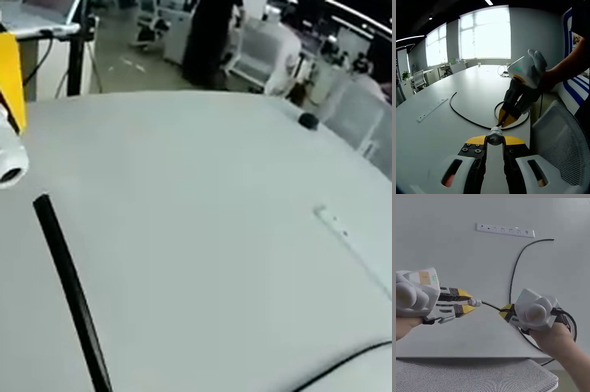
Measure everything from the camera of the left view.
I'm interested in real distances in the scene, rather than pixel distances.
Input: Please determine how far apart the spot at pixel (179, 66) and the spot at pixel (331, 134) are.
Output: roughly 3.03 m
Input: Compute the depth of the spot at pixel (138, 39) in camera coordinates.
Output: About 3.82 m from the camera.
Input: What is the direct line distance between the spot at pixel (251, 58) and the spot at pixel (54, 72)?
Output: Looks like 1.63 m.
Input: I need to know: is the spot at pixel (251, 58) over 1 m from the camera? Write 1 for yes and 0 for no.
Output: 1
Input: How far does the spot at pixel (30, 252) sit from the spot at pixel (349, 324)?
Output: About 0.38 m, straight-line.
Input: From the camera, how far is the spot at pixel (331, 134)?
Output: It's roughly 1.00 m from the lens.
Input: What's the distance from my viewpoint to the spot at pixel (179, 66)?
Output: Estimated at 3.65 m.
